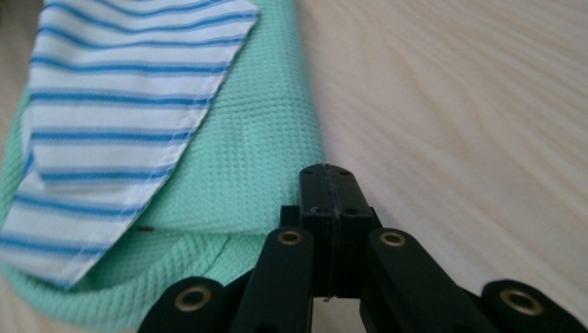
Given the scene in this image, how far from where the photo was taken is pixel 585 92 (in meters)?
0.136

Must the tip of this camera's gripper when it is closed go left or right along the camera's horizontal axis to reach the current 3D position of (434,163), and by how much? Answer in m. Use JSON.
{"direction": "right", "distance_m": 0.051}

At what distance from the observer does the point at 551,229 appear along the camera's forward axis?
0.113 m

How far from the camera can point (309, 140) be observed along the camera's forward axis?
103 millimetres

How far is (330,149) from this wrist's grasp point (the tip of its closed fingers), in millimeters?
26

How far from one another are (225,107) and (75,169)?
0.053 metres

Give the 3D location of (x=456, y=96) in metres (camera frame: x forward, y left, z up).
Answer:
(0.139, -0.076, 0.032)

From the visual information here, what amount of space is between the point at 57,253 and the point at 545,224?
16.9cm

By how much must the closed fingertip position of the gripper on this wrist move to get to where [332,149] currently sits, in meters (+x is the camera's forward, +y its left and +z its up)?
(0.020, -0.008, 0.014)

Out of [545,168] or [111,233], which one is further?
[545,168]

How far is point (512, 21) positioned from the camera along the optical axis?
0.155 metres

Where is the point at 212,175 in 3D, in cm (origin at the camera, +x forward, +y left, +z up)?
(9.8, 2.6, -0.3)

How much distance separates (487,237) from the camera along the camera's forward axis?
0.373ft

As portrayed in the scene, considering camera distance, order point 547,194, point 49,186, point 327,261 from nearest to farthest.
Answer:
point 327,261 < point 49,186 < point 547,194

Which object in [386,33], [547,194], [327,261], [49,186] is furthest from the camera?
[386,33]

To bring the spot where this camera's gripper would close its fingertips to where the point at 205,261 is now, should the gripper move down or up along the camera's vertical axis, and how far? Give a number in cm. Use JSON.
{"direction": "down", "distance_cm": 2.2}

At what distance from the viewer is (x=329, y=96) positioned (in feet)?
0.472

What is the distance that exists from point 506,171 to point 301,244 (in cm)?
10.6

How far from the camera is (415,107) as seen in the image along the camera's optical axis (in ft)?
0.454

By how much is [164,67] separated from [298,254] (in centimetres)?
10.1

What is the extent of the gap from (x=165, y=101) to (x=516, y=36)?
0.170 meters

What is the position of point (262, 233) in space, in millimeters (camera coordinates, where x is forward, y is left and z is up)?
(90, 9, -20)

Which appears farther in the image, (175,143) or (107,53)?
(107,53)

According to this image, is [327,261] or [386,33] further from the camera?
[386,33]

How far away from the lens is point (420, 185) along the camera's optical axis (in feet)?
0.405

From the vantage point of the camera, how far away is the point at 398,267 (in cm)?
5.8

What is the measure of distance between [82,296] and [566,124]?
193mm
